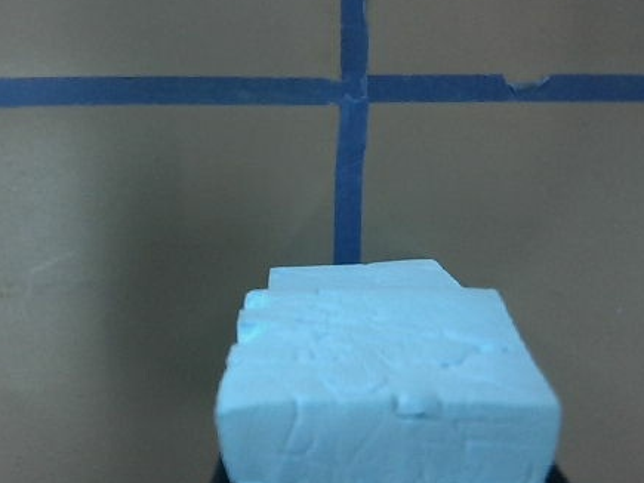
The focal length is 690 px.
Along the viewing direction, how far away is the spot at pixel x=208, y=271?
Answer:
About 251 mm
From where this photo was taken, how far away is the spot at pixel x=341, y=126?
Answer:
About 243 mm
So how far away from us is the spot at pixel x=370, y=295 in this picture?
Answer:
About 158 mm
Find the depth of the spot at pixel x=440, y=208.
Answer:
About 250 mm
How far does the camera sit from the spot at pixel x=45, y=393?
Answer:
About 257 mm
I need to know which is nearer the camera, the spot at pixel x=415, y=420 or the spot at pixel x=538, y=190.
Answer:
The spot at pixel x=415, y=420
